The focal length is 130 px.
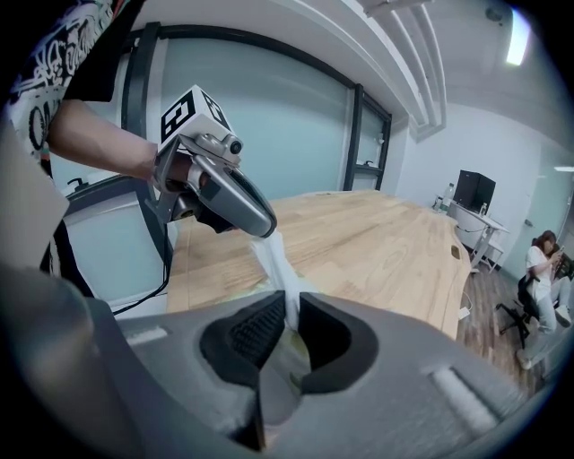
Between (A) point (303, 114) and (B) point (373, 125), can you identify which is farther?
(B) point (373, 125)

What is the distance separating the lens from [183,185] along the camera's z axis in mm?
141

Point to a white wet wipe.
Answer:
[274, 261]

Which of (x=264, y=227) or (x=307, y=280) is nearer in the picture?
(x=264, y=227)

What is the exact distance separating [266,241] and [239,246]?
183 millimetres

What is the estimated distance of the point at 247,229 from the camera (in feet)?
0.42

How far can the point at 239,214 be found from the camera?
4.87 inches

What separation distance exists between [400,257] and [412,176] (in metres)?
2.11

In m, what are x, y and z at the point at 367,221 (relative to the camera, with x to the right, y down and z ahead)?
(0.284, -0.016, 0.457)

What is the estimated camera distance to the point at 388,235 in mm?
370

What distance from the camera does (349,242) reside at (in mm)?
332

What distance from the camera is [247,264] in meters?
0.25

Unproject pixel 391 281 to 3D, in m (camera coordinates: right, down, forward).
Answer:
(0.194, 0.105, 0.213)

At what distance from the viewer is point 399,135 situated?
1.45 metres

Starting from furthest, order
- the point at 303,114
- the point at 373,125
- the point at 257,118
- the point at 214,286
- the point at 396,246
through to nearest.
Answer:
the point at 373,125 > the point at 303,114 > the point at 257,118 > the point at 396,246 > the point at 214,286

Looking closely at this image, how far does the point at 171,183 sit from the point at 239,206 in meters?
0.10

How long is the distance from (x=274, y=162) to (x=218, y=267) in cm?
93.2

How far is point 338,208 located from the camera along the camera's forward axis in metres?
0.57
